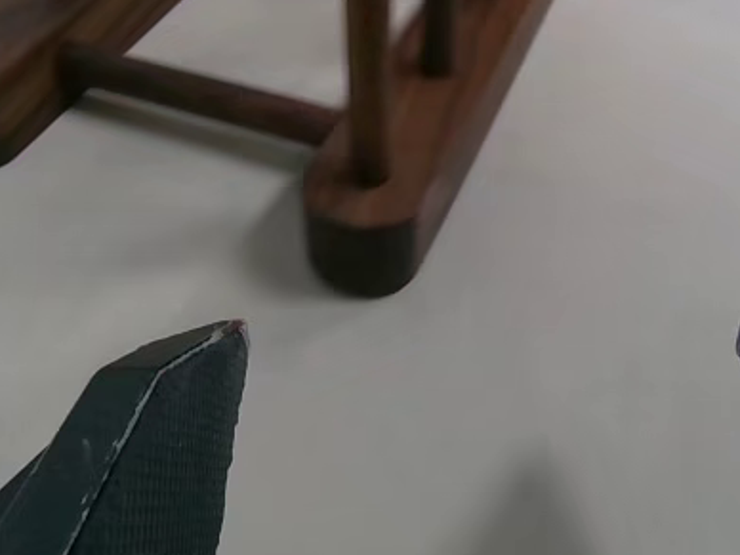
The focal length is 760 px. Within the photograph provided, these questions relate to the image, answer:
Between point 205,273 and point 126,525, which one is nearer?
point 126,525

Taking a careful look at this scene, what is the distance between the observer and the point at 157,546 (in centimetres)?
7.3

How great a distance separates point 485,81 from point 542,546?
0.324 ft

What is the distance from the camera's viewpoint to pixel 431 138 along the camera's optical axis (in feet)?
0.492

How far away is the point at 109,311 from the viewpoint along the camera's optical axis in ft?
0.475

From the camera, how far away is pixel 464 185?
168 millimetres

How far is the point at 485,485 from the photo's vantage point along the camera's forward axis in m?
0.121

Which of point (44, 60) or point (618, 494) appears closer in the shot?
point (618, 494)

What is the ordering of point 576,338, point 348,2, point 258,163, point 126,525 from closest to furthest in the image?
point 126,525
point 348,2
point 576,338
point 258,163

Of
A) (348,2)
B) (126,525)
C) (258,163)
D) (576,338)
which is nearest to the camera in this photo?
(126,525)

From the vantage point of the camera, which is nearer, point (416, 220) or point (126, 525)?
point (126, 525)

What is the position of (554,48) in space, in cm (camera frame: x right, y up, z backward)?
(5.1, 6.3, -20.3)

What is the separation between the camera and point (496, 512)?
0.388 ft

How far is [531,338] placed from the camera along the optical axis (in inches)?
5.52

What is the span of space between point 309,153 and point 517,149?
4.9cm

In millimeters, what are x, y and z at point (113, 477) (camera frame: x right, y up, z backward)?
(-22, -17, -66)

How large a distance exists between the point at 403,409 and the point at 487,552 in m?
0.028

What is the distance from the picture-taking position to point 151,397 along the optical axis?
0.075m

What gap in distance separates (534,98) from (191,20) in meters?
0.098

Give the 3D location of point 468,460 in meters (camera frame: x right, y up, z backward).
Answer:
(0.016, -0.030, -0.124)

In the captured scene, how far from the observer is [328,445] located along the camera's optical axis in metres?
0.125

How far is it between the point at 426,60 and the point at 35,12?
0.093 metres
